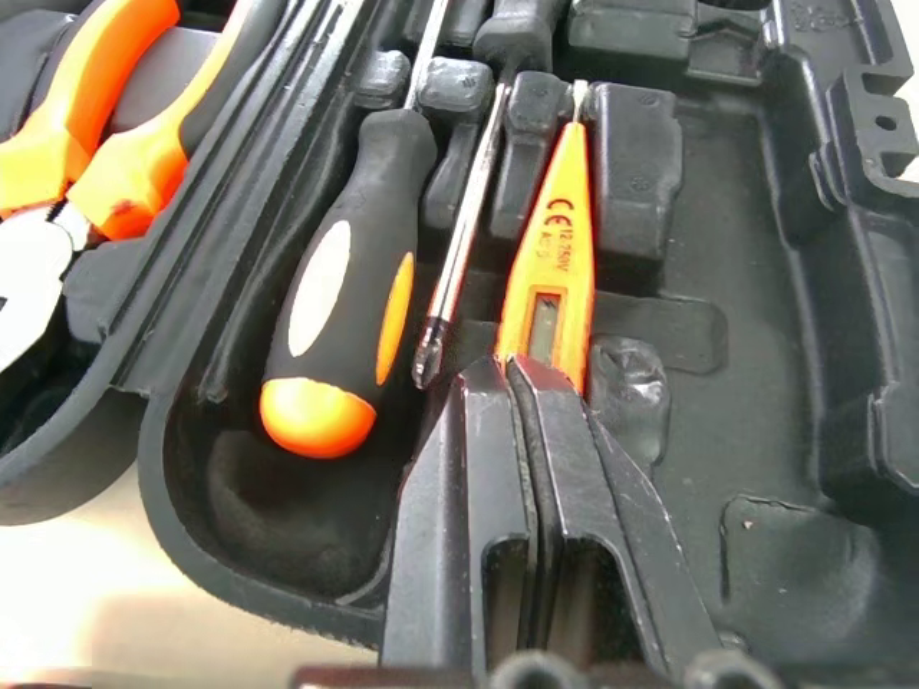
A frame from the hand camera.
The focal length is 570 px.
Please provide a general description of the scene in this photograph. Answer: An open black moulded tool case rests on a pale surface and holds several hand tools, including screwdrivers and a pair of pliers. Dark gripper jaws extend from the bottom of the view towards a slender tool marked with small printed text. Part of the case on the right is empty.
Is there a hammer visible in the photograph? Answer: No, there is no hammer visible in the photograph.
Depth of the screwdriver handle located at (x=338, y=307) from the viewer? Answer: around 108 millimeters
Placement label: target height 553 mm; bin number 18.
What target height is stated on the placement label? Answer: 553 mm
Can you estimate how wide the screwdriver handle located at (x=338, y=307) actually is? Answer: around 23 millimeters
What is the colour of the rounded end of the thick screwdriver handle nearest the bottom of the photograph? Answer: The rounded end of the handle is orange.
